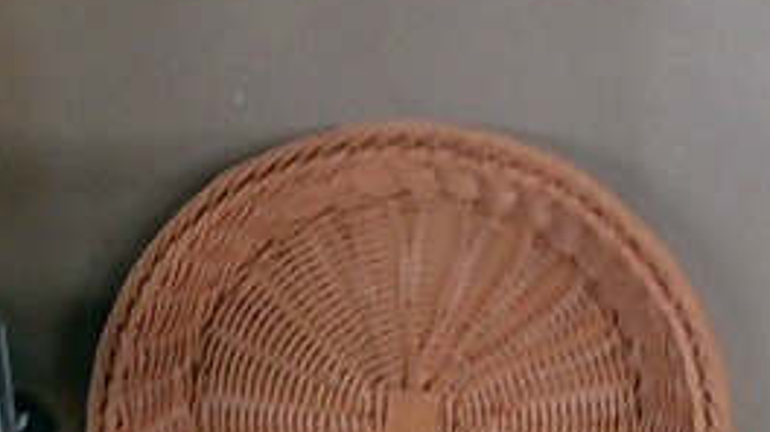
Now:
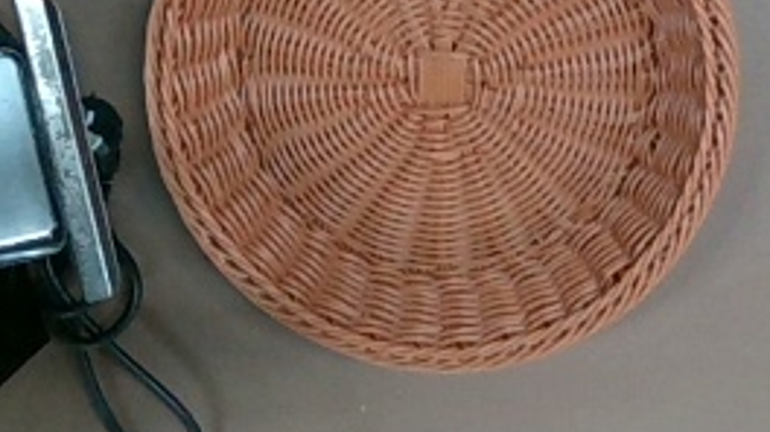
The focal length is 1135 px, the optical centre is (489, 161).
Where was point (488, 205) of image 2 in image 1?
out of view
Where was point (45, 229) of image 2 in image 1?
out of view
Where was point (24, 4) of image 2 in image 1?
out of view
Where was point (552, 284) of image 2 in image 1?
out of view
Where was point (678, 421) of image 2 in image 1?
out of view
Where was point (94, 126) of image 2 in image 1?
out of view
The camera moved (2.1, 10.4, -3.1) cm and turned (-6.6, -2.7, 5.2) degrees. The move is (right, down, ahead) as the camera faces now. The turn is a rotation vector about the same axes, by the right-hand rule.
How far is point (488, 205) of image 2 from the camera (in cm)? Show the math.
Match in image 1: out of view, so can't triangulate
Depth by eye: about 61.0 cm
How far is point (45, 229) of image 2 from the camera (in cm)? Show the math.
Match in image 1: out of view, so can't triangulate
Depth by eye: about 58.0 cm
